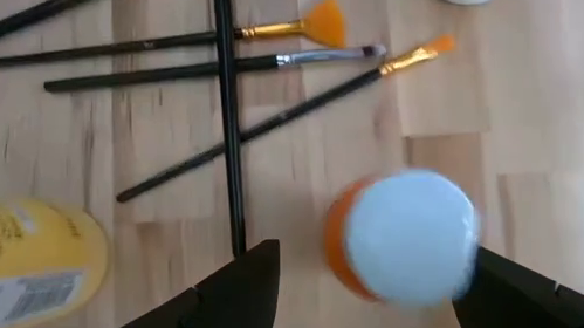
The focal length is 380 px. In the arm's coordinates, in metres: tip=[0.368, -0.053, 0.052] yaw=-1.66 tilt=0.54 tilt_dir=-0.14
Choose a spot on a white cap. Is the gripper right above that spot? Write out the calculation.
White cap: at (412, 223)
Going straight down, the gripper lands at: (370, 251)
Offset right in the image ~ 0.004 m
Offset up in the image ~ 0.005 m
Image right, in the arm's axes = (cos(yaw), sin(yaw)) = (cos(-1.66), sin(-1.66)) = (-0.089, -0.996)
Image up, in the arm's axes = (-sin(yaw), cos(yaw)) = (0.996, -0.089)
Move = offset right * image right + offset up * image up = 0.004 * (-0.089, -0.996) + 0.005 * (0.996, -0.089) = (0.005, -0.004) m
New position = tip + move = (0.368, -0.053) + (0.005, -0.004) = (0.373, -0.057) m
Distance to move = sqrt(0.005**2 + (-0.004)**2) = 0.006 m
Lined up (within 0.02 m)? 0.006 < 0.02, so yes
